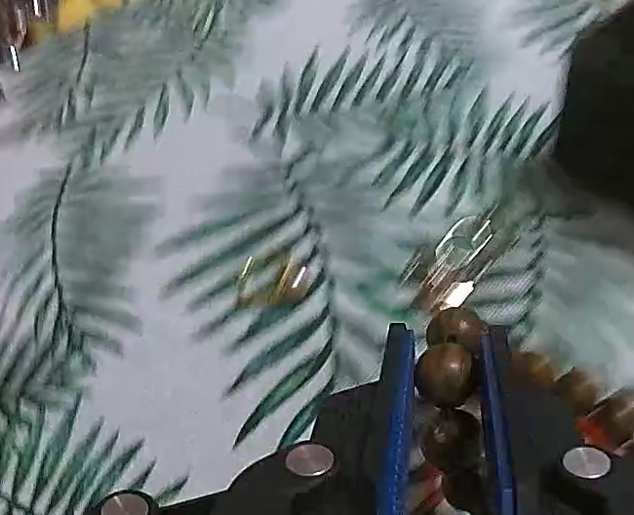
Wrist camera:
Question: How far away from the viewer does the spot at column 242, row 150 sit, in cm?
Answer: 25.1

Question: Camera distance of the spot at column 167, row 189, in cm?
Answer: 24.1

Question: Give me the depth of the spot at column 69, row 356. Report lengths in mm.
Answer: 197

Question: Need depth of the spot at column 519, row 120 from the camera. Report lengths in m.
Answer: 0.241

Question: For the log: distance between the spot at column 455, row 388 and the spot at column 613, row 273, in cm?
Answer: 10.8

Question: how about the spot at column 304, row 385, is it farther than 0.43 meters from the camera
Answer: No

